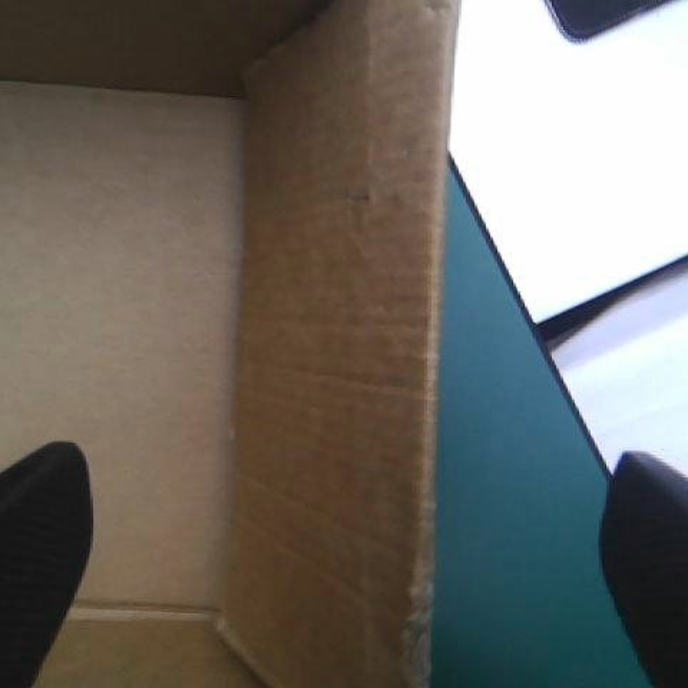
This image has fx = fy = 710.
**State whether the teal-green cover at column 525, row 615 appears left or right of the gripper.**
right

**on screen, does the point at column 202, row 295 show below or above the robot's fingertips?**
above

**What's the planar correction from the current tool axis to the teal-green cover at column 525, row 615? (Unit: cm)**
6.2 centimeters to the right / 11.2 centimeters down

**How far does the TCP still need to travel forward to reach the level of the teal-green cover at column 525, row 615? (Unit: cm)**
~9.0 centimeters

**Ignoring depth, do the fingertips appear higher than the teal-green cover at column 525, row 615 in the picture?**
yes

